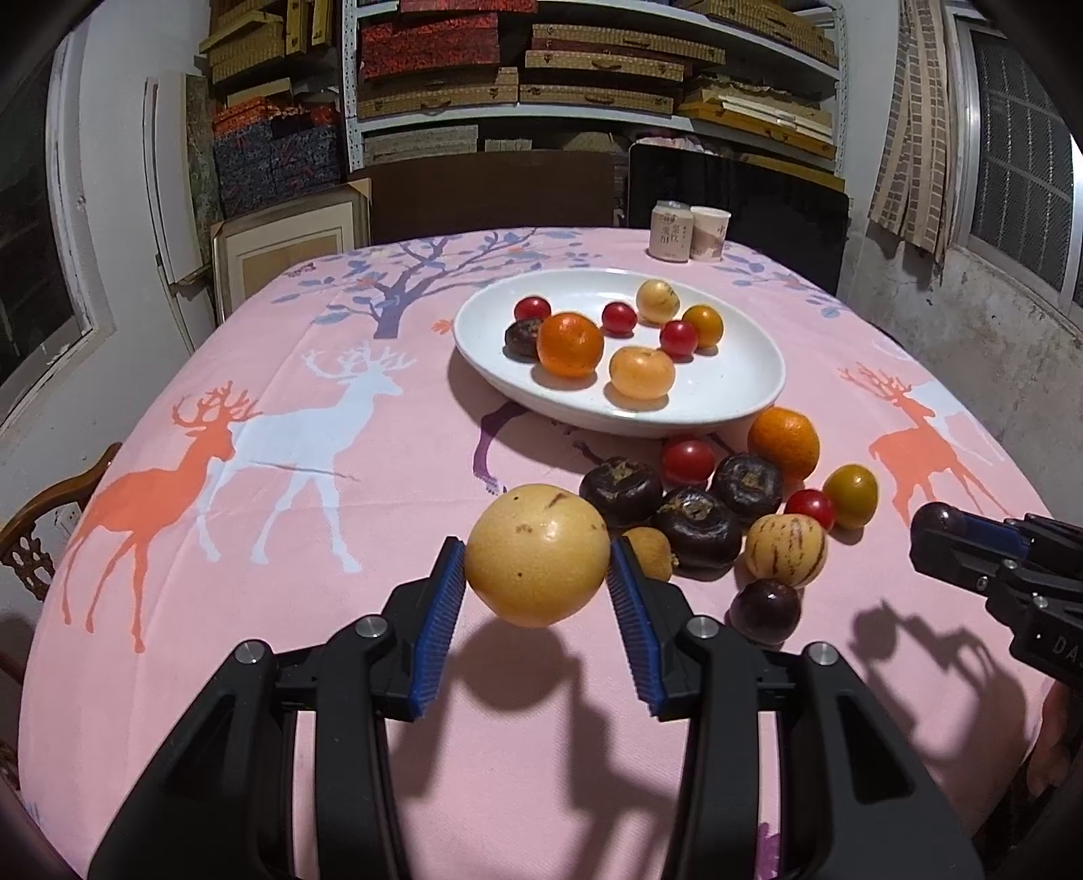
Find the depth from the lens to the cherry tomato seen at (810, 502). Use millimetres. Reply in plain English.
The cherry tomato seen at (810, 502) lies at roughly 181mm from the camera.
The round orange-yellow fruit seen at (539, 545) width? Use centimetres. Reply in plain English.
The estimated width of the round orange-yellow fruit seen at (539, 545) is 3.9cm.
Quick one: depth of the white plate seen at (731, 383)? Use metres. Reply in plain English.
Measured from the camera, the white plate seen at (731, 383) is 0.294m away.
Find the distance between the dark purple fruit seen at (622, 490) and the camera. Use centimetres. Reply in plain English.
The depth of the dark purple fruit seen at (622, 490) is 19.3cm.
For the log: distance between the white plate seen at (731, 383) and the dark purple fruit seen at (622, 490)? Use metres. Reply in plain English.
The white plate seen at (731, 383) and the dark purple fruit seen at (622, 490) sit about 0.164m from each other.
